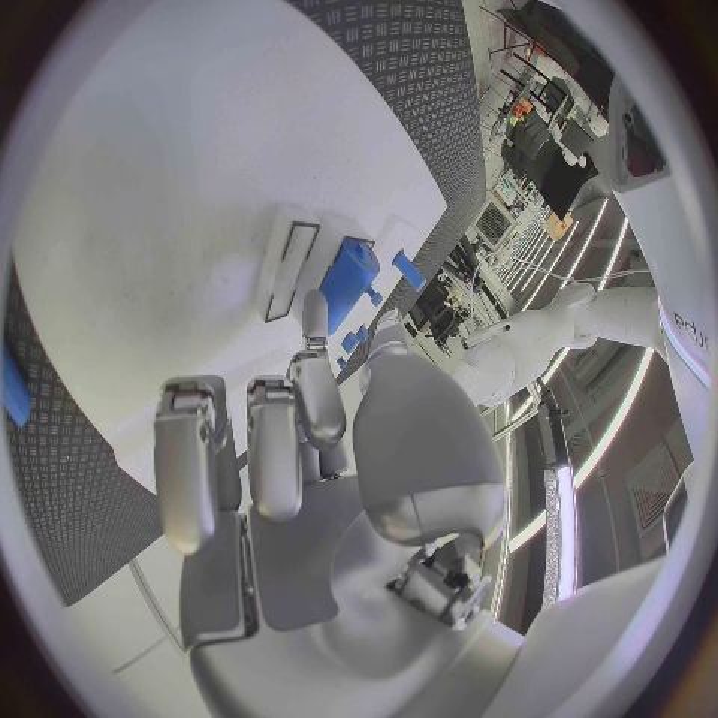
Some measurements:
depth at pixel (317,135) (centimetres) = 7
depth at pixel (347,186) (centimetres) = 10
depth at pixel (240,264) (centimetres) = 9
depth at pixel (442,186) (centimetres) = 20
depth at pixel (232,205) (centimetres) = 6
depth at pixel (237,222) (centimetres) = 7
